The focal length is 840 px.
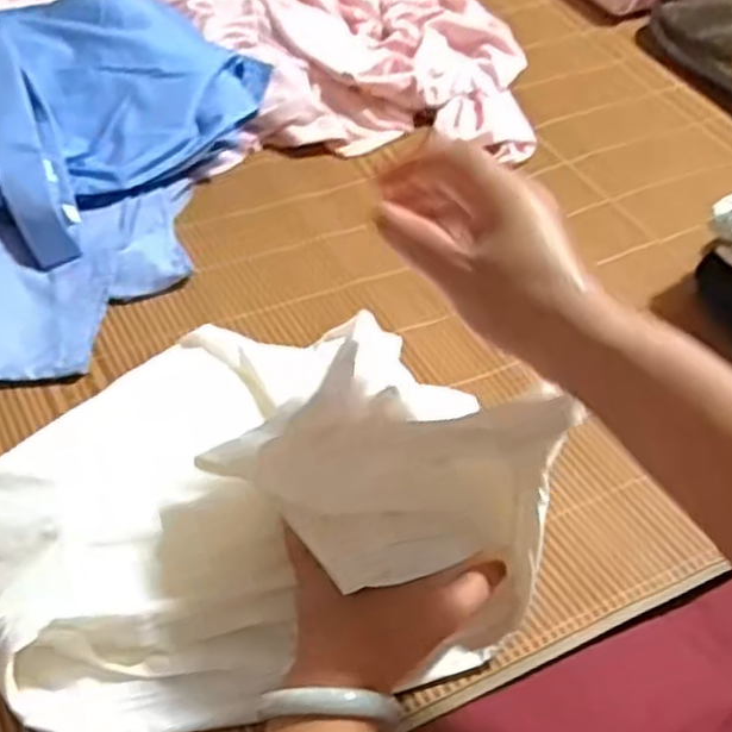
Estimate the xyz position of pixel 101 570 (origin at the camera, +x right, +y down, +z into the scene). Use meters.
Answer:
(-0.152, 0.118, 0.462)

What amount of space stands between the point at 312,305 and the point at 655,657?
380mm

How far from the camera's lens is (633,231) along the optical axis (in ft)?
2.731

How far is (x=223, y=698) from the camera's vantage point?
446mm

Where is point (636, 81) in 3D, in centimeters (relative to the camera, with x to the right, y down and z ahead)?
(29.0, -29.3, 102.0)

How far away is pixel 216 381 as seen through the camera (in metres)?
0.617

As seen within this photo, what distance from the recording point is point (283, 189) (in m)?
0.854

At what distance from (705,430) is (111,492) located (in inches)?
13.47

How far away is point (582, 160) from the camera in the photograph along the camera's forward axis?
3.000ft

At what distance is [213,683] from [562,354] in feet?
0.862

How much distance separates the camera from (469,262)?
400 mm

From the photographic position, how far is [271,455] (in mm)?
470

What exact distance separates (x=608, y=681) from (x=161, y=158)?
0.581m

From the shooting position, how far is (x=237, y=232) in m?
0.788

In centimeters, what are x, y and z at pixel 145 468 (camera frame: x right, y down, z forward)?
(-14.5, 7.0, 54.1)

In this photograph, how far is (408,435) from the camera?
19.14 inches

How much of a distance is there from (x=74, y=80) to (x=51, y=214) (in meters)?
0.178
